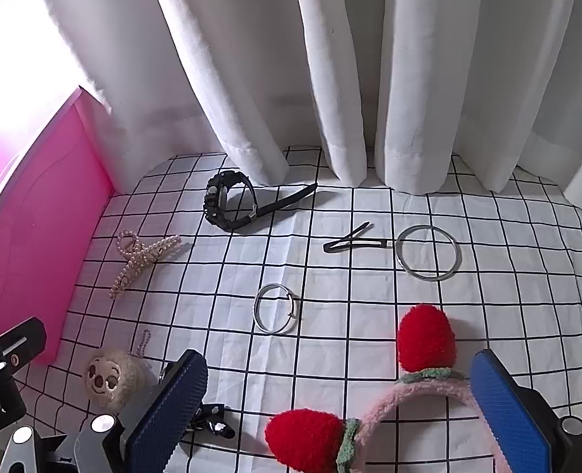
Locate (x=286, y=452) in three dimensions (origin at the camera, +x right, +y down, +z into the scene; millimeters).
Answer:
(-8, 165, 216)

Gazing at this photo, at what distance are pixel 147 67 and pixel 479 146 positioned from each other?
0.447 meters

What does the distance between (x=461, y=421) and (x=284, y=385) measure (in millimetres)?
165

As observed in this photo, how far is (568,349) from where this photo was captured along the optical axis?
23.9 centimetres

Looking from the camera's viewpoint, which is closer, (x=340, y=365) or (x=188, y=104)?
(x=340, y=365)

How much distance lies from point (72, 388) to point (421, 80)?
0.495 m

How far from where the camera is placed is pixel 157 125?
45.6 cm

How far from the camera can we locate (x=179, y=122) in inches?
17.94

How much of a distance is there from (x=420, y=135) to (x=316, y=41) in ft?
0.469

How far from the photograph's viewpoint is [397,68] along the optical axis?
266 mm

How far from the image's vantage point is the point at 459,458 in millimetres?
209

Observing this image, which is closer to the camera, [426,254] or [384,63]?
[384,63]

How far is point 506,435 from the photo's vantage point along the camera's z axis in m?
0.066

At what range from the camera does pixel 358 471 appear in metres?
0.202

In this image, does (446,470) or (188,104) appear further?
(188,104)

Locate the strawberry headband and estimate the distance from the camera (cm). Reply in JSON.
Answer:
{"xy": [374, 412], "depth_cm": 22.5}

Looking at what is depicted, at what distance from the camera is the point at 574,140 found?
299 millimetres

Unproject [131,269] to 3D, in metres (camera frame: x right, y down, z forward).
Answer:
(-0.191, 0.034, 0.360)
